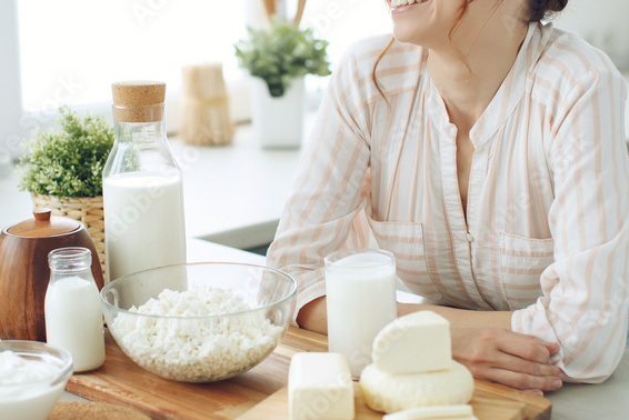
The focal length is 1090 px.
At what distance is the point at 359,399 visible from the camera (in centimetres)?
113

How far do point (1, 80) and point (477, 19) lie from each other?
4.32 feet

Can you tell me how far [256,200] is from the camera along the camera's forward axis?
2151mm

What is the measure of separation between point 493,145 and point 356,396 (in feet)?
1.60

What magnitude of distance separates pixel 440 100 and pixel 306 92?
4.75 feet

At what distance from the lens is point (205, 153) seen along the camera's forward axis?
8.50ft

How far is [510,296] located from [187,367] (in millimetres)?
552

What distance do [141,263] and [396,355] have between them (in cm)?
42

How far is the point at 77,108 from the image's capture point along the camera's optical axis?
255 cm

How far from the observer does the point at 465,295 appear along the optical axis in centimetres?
162

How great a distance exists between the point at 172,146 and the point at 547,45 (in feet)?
4.37

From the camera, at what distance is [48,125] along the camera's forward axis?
2477 millimetres

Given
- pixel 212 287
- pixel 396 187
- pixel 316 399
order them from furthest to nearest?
pixel 396 187, pixel 212 287, pixel 316 399

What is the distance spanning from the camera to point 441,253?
1.58 meters

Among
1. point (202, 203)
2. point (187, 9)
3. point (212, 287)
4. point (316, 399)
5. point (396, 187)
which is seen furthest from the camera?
point (187, 9)

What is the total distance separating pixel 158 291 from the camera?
1.34 metres

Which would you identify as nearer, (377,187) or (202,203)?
(377,187)

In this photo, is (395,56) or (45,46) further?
(45,46)

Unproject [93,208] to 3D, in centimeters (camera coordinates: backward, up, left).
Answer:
(-155, 0, 32)

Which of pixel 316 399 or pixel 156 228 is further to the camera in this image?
pixel 156 228

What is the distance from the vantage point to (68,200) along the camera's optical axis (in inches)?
60.4

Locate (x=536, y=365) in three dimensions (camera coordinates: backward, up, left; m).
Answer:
(-1.24, -0.17, -0.25)

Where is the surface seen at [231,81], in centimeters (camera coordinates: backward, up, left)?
(-289, 34, 22)
